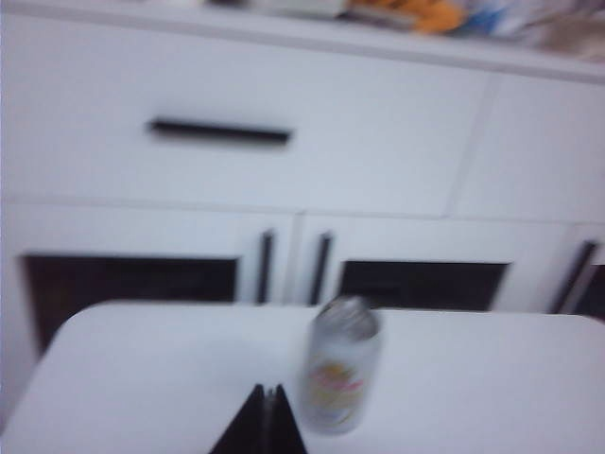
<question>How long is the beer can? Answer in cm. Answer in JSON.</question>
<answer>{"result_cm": 12.6}</answer>
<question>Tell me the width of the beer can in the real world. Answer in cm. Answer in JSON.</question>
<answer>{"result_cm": 6.0}</answer>
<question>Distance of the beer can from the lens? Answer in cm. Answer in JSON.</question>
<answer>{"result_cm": 35.2}</answer>
